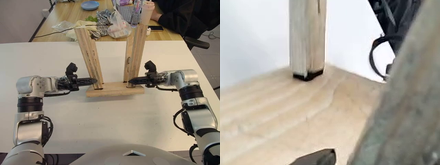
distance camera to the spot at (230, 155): 0.132 m
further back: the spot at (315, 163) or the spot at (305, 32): the spot at (305, 32)
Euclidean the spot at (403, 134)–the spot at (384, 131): 0.005 m
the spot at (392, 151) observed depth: 0.068 m
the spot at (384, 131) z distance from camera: 0.067 m
